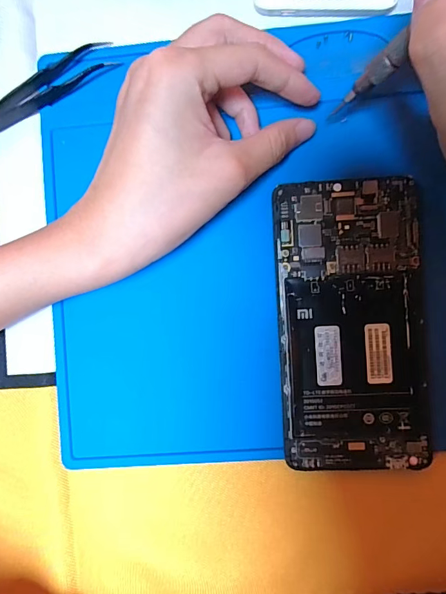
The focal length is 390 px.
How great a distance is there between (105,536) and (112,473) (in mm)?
35

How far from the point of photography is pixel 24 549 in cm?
21.8

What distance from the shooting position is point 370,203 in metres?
0.20

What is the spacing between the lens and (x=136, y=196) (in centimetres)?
16.6

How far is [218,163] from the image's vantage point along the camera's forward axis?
172 millimetres

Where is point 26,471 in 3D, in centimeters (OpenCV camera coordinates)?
(-10.9, 9.7, 21.8)

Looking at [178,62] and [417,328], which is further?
[417,328]

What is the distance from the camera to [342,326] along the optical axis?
203 mm

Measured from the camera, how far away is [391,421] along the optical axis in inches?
7.89

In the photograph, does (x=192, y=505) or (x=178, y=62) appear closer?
(x=178, y=62)

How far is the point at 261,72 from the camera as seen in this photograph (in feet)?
0.57

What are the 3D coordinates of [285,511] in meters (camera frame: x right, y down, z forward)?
(0.033, 0.114, 0.209)

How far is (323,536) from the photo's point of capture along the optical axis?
0.685ft

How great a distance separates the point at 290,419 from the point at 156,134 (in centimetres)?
15.0

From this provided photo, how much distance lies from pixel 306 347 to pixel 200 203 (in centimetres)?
9.1

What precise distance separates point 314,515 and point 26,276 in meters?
0.19

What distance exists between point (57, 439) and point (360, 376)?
0.17 meters

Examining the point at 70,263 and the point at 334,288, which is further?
the point at 334,288

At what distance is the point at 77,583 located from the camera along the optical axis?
21.5 centimetres

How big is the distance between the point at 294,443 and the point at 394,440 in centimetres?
5.0

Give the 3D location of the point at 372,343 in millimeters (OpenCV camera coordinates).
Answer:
(77, 24, 202)
